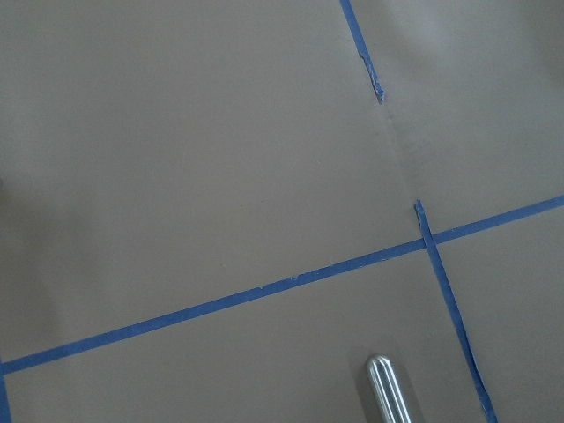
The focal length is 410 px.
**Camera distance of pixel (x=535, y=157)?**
16.4 in

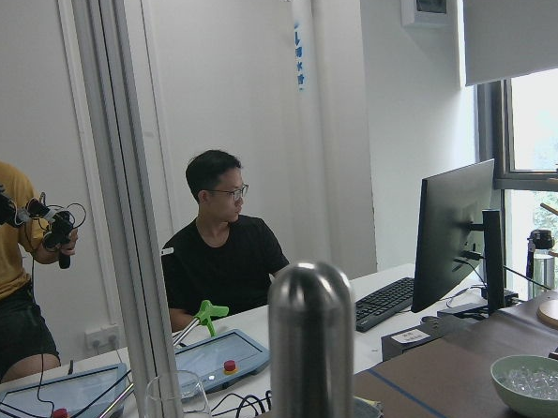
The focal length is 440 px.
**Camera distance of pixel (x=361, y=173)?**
96.8 in

